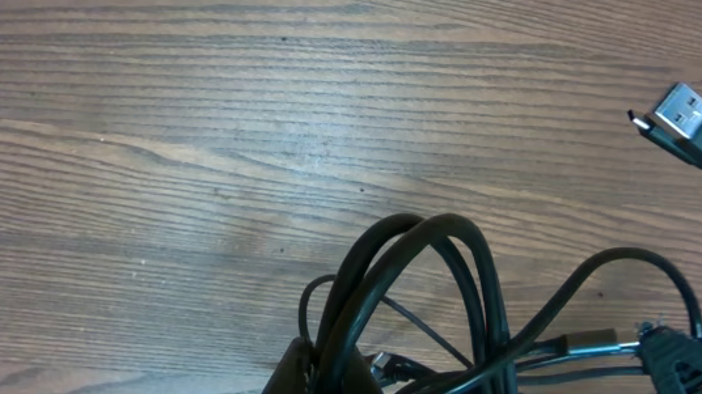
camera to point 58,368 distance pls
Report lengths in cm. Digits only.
27.7
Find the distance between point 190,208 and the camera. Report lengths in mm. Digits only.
294
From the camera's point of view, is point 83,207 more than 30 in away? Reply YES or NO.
NO.
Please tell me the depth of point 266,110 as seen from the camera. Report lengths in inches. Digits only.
11.9
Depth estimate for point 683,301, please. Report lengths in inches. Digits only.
15.0
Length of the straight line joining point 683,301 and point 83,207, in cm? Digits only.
49.0
